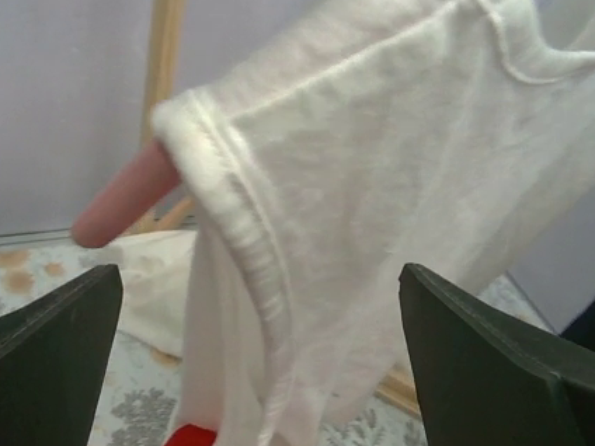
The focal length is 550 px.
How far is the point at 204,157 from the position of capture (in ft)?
0.32

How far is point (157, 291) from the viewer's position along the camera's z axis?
1.811ft

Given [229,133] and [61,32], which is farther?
[61,32]

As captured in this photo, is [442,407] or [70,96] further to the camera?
[70,96]

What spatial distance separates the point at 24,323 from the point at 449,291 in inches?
3.36

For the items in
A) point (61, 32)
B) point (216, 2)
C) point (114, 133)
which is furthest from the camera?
point (114, 133)

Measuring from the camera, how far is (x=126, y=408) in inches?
19.60

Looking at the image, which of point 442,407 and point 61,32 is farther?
point 61,32

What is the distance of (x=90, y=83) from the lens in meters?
0.54

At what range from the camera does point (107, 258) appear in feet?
1.84

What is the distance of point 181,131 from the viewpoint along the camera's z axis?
0.317ft

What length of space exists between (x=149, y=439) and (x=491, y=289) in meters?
0.47

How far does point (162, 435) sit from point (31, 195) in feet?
1.03

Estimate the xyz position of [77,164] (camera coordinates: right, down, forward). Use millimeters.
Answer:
(-249, -66, 608)

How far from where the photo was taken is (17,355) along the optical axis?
86mm

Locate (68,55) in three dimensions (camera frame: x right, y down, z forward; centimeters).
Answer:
(-22.1, -16.1, 51.1)

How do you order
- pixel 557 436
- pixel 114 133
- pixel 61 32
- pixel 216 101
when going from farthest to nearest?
pixel 114 133 > pixel 61 32 > pixel 216 101 > pixel 557 436

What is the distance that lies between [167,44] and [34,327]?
37.4 cm

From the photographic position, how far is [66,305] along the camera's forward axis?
0.353ft

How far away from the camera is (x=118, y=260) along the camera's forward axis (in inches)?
21.28

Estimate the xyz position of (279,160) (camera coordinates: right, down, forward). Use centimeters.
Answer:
(-0.4, -1.2, 10.6)

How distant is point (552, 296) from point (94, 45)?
0.63 metres

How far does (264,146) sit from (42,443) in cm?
6.7
